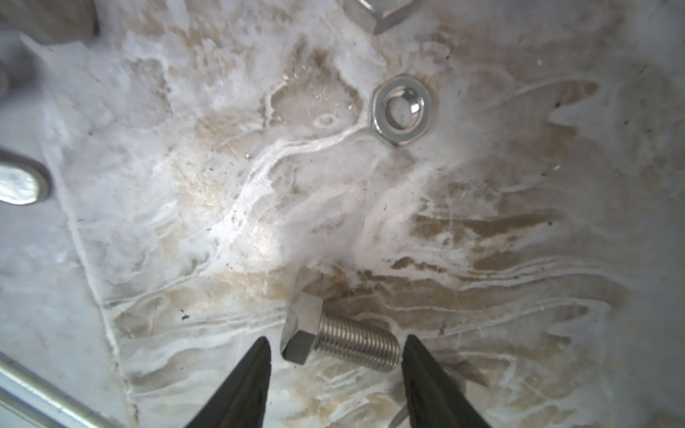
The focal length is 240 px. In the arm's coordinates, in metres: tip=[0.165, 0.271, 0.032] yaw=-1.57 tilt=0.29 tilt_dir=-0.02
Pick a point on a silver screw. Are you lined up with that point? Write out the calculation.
Silver screw: pixel (315, 330)
Spot straight below the gripper: (338, 345)
Error right in the image ≈ -0.009 m
Error up in the image ≈ 0.010 m
Image right, in the arm's axes = (cos(yaw), sin(yaw)) = (cos(-1.57), sin(-1.57)) = (0.001, -1.000)
Image up, in the arm's axes = (-sin(yaw), cos(yaw)) = (1.000, 0.001)
Move = error right * image right + error up * image up = -0.009 * (0.001, -1.000) + 0.010 * (1.000, 0.001) = (0.010, 0.009) m
New position = tip + move = (0.165, 0.271) + (0.010, 0.009) = (0.175, 0.280) m
Distance to move = sqrt(0.010^2 + 0.009^2) = 0.013 m
Lined up (within 0.02 m)? 0.013 < 0.02, so yes
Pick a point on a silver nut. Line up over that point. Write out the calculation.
Silver nut: pixel (374, 15)
Spot straight below the gripper: (338, 345)
Error right in the image ≈ 0.011 m
Error up in the image ≈ 0.113 m
Image right, in the arm's axes = (cos(yaw), sin(yaw)) = (cos(-1.57), sin(-1.57)) = (0.001, -1.000)
Image up, in the arm's axes = (-sin(yaw), cos(yaw)) = (1.000, 0.001)
Move = error right * image right + error up * image up = 0.011 * (0.001, -1.000) + 0.113 * (1.000, 0.001) = (0.113, -0.011) m
New position = tip + move = (0.165, 0.271) + (0.113, -0.011) = (0.278, 0.260) m
Distance to move = sqrt(0.113^2 + (-0.011)^2) = 0.114 m
Lined up before moving (within 0.02 m)? 0.114 >= 0.02, so no
